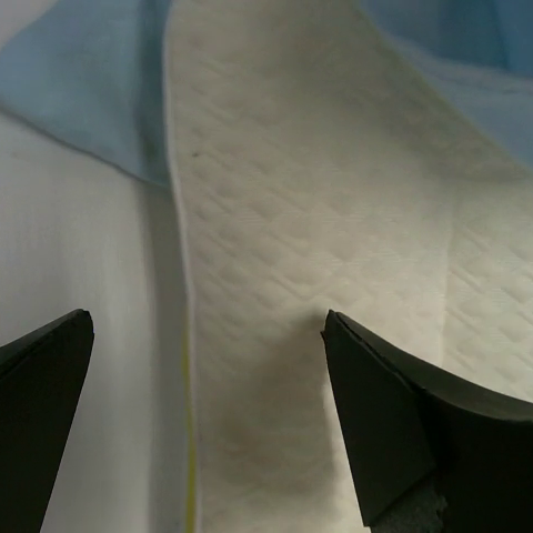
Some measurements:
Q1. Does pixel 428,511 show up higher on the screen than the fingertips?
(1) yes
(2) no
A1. 2

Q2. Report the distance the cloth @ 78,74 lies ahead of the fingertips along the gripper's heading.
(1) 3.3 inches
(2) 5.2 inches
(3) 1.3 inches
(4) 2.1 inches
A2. 2

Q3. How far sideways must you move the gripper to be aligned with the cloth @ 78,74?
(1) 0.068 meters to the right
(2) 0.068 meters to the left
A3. 2

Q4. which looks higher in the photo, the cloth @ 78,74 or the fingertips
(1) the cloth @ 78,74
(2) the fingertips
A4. 1

